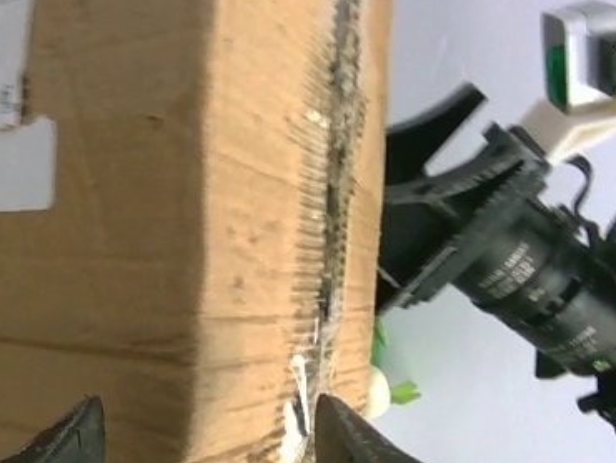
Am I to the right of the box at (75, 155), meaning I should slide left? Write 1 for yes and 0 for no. 1
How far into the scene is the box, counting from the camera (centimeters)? Close to 15.8 cm.
